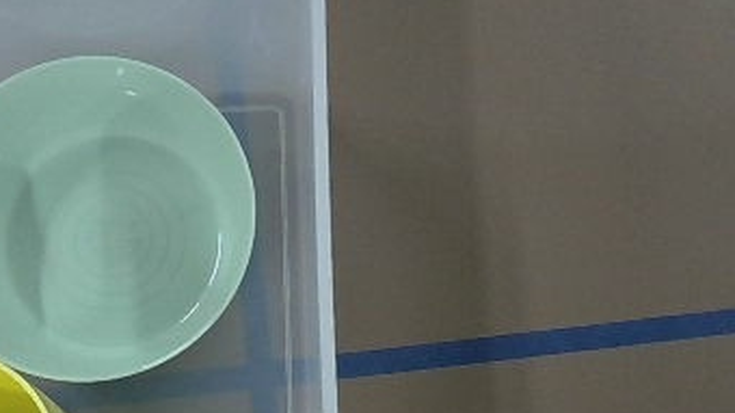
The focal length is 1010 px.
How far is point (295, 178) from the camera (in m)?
0.41
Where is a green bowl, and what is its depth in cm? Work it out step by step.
Pixel: (89, 193)
Edges: (87, 57), (87, 381)
Apparent size = 381 - 57 = 324 px
Actual size: about 12.1 cm
Depth = focal length * actual size / apparent size = 1010 * 12.1 / 324 = 37.7 cm
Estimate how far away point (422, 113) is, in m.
0.42
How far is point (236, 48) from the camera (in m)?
0.37
